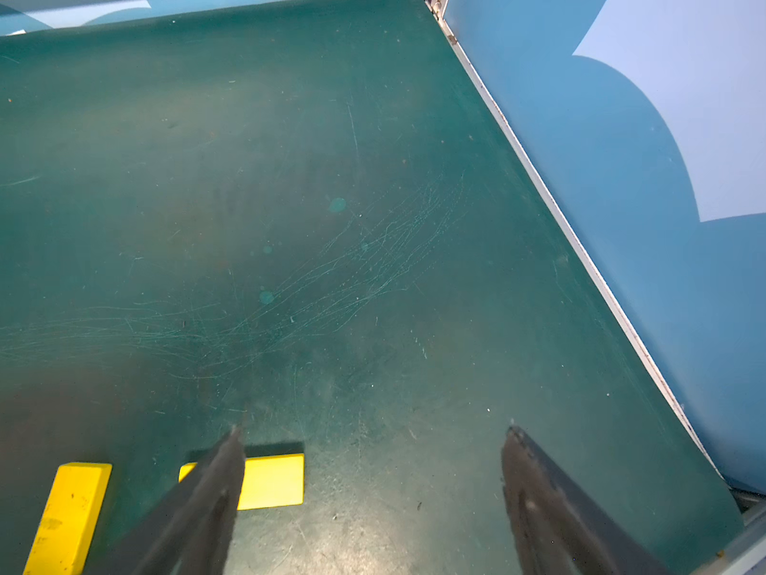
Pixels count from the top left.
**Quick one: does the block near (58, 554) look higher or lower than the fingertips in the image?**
The block near (58, 554) is lower in the image.

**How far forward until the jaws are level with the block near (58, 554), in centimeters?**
Approx. 5.5 centimeters.

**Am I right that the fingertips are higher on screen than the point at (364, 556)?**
Yes.

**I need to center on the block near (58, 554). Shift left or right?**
Left, I think.

